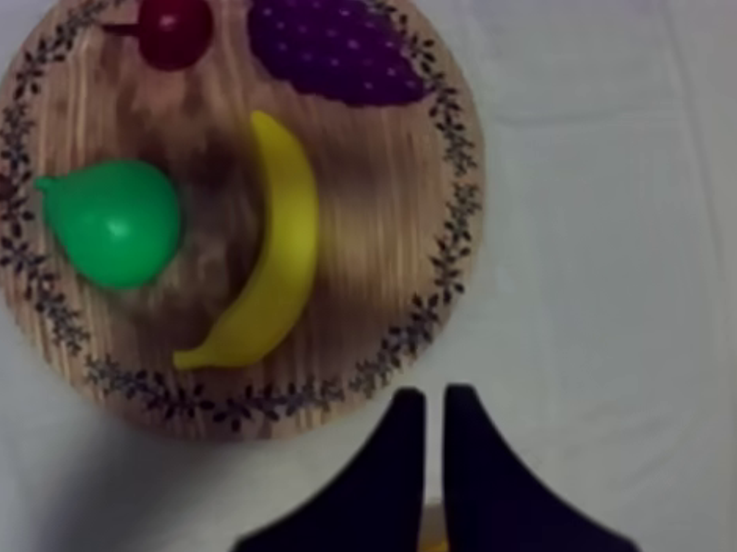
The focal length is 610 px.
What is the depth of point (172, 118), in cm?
30.6
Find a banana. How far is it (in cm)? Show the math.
Pixel: (256, 321)
Edges: (228, 366), (300, 145)
Size in the image = √((300 - 228)² + (366 - 145)²) = 232 px
Real size ≈ 12.2 cm
Distance from the camera = focal length · real size / size in the image = 610 · 12.2 / 232 = 32.1 cm
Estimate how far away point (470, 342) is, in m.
0.386
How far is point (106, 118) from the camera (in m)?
0.290
